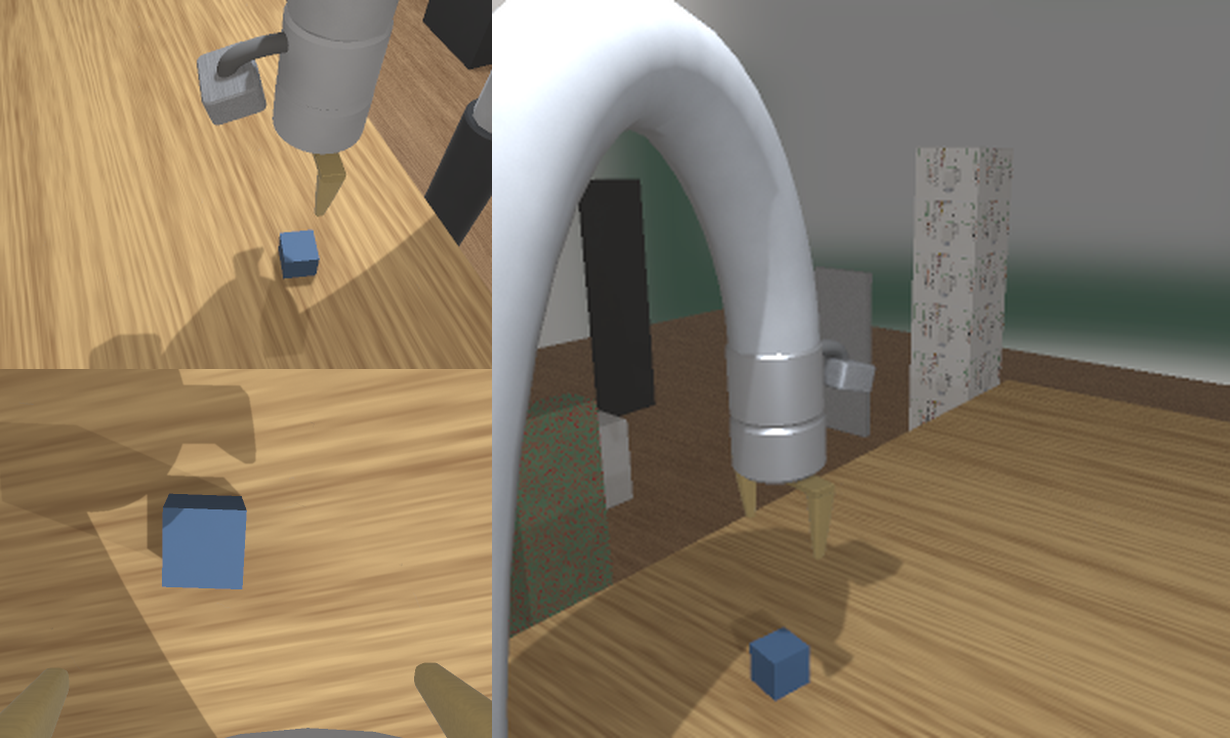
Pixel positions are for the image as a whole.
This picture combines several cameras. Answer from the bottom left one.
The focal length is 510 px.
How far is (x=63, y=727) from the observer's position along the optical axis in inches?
11.46

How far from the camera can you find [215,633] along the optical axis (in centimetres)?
28.1

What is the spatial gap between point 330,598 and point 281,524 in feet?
0.163

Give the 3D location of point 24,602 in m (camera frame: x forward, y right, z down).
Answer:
(0.268, -0.120, 0.027)

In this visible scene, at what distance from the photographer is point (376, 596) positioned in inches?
11.06

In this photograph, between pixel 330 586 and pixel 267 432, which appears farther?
pixel 330 586

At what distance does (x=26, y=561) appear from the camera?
0.262m

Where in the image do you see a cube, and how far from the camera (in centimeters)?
[203,541], 22.7 centimeters

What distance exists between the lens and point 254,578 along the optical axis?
0.273 metres

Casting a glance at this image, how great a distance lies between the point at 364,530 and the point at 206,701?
0.131 meters

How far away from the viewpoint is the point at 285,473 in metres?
0.259

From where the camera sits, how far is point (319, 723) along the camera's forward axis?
0.301m

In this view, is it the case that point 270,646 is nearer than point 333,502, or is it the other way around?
point 333,502

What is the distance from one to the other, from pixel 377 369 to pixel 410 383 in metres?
0.018

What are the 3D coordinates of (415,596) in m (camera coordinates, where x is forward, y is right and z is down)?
(0.282, 0.092, 0.023)

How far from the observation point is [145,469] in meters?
0.253

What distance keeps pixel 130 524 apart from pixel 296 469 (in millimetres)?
89
